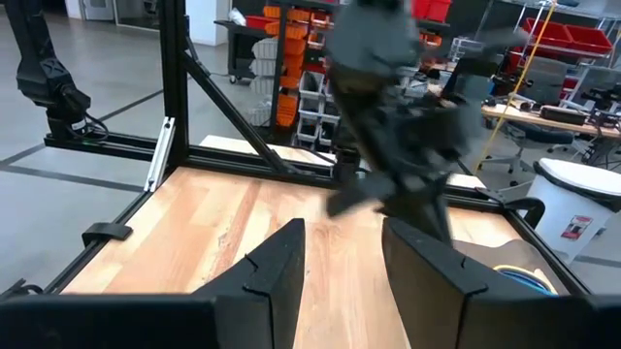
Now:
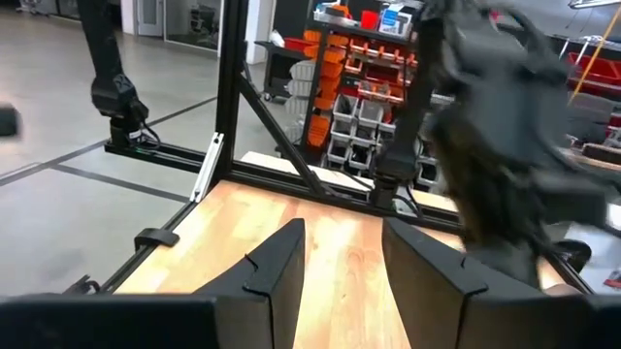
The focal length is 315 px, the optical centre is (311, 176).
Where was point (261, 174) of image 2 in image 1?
[220, 157]
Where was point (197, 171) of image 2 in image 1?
[150, 159]
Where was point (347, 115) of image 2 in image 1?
[314, 93]
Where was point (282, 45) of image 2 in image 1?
[244, 23]
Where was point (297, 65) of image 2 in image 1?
[259, 43]
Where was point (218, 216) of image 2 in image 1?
[175, 204]
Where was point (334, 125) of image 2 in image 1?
[301, 103]
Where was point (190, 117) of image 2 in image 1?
[153, 106]
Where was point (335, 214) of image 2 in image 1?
[298, 192]
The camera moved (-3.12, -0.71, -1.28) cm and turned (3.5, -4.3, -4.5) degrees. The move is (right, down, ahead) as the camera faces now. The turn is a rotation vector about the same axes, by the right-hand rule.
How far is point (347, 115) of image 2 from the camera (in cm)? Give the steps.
Same point in image 1: (314, 93)
Lens distortion: small
With the camera's turn undone = (314, 93) rotated by (-3.5, 4.3, 4.5) degrees = (343, 114)
Disparity in x = 343 − 347 = -4 px, too small to triangulate
Estimated depth ≈ 227.9 cm
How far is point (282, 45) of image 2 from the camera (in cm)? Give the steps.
Same point in image 1: (244, 23)
Lens distortion: small
With the camera's turn undone = (244, 23) rotated by (-3.5, 4.3, 4.5) degrees = (281, 44)
Disparity in x = 281 − 282 = -1 px, too small to triangulate
Estimated depth ≈ 364.5 cm
